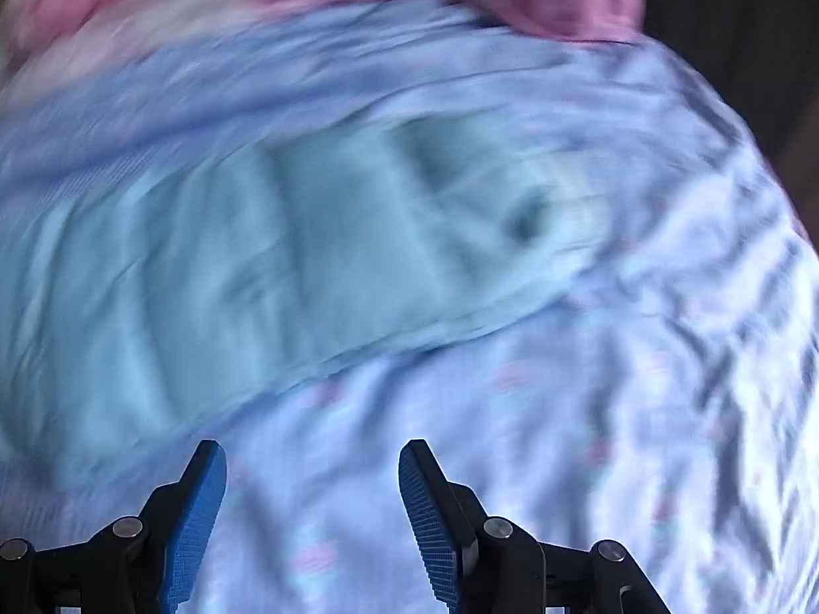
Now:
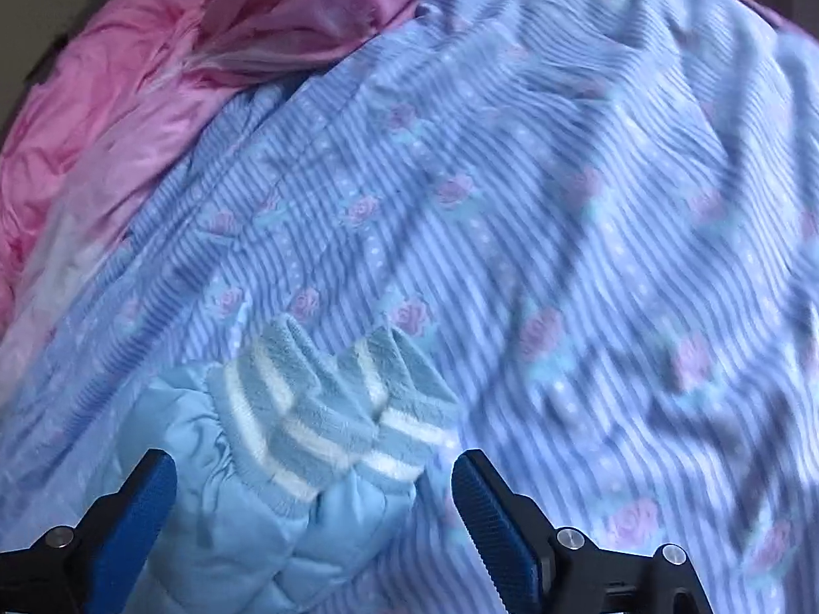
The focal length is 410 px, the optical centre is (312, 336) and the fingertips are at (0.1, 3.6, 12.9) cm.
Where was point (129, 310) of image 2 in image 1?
[298, 70]
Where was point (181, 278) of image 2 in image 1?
[357, 79]
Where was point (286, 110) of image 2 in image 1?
[492, 36]
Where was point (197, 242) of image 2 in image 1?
[389, 66]
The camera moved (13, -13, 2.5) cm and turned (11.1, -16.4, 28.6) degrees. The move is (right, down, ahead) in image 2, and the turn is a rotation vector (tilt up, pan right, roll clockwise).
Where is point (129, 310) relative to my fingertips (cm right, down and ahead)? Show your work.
Same point in image 1: (298, 70)
Lens distortion: large, but it mostly cancels out here
Corrected for the turn = (298, 70) rotated by (-11.1, 16.4, -28.6) degrees = (312, 178)
Shift in x = 312 - 129 = 183 px
Pixels from centre = 312 - 312 = 0 px
Depth = (focal length * move right - pixels from centre * move ahead) / shift = (410 * 13 - 0 * 2.5) / 183 = (5330 - 0) / 183 = 5330 / 183 = 29.1 cm
Right of the camera ≈ -14.0 cm
Down from the camera ≈ -2.0 cm
From the fingertips = (right, down, depth) - fingertips = (-14.0, -2.0, 29.1) - (0.1, 3.6, 12.9) = (-14.1, -5.6, 16.2) cm
If I closed now, would that point be between the fingertips? no
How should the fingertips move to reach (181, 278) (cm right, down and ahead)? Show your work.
Same point in image 1: (357, 79)
Lens distortion: large, but it mostly cancels out here
Corrected for the turn = (357, 79) rotated by (-11.1, 16.4, -28.6) degrees = (362, 152)
Shift in x = 362 - 181 = 181 px
Pixels from centre = 362 - 312 = 50 px
Depth = (focal length * move right - pixels from centre * move ahead) / shift = (410 * 13 - 50 * 2.5) / 181 = (5330 - 125) / 181 = 5205 / 181 = 28.8 cm
Right of the camera ≈ -9.6 cm
Down from the camera ≈ -4.2 cm
From the fingertips = (right, down, depth) - fingertips = (-9.6, -4.2, 28.8) - (0.1, 3.6, 12.9) = (-9.7, -7.8, 15.9) cm
If I closed now, would that point be between the fingertips? no
